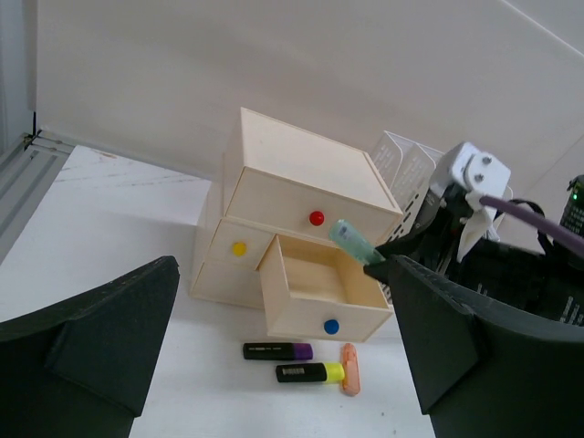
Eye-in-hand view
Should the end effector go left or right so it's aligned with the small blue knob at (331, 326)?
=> Right.
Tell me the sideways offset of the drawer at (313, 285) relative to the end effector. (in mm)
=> 35 mm to the right.
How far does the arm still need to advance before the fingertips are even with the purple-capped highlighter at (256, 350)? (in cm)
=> 9.4 cm.
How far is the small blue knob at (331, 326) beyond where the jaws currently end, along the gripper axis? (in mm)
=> 98 mm.
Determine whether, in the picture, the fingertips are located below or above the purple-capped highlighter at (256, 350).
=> Above.
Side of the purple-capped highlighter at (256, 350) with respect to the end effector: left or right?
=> Left.
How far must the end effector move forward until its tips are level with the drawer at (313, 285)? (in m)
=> 0.184 m.
